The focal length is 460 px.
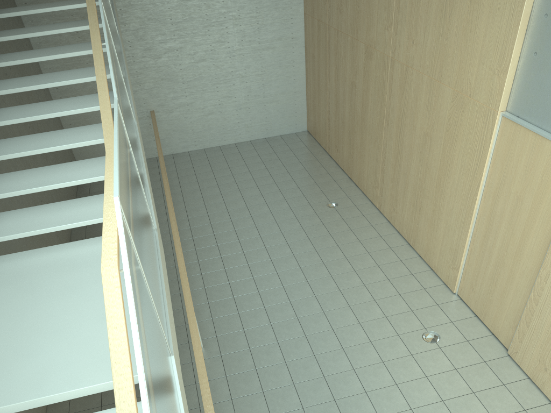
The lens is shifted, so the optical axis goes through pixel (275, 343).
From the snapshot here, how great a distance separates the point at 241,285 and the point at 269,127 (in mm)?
5094

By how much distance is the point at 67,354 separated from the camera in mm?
2897

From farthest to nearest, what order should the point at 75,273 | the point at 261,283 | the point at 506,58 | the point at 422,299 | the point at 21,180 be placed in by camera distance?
the point at 261,283, the point at 422,299, the point at 21,180, the point at 506,58, the point at 75,273

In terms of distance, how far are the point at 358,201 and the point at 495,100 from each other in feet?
10.8

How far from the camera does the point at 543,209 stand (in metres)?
3.84

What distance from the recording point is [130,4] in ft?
24.7

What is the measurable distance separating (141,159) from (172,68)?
208 inches

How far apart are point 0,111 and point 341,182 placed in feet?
16.5

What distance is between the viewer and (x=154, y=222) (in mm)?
3860

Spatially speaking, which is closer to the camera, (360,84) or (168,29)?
(360,84)

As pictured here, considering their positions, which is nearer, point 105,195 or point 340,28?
point 105,195

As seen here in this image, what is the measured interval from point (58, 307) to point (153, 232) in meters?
0.92

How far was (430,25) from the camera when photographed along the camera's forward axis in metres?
4.70

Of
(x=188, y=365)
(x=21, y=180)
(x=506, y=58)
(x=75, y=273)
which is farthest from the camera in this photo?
(x=188, y=365)

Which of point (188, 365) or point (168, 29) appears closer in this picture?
point (188, 365)

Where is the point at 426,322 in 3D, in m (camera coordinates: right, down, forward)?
(1.70, -0.24, 5.15)

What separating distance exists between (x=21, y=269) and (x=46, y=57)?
291cm

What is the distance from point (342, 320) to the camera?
5.28 metres

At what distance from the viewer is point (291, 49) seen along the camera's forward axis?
8550 mm

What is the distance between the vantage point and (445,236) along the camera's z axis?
5351 mm

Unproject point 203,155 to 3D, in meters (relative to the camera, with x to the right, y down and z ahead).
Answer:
(-1.43, -3.75, 9.11)

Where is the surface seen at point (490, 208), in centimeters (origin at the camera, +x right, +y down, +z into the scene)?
(211, -133, 449)

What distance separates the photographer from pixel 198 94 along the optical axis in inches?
341
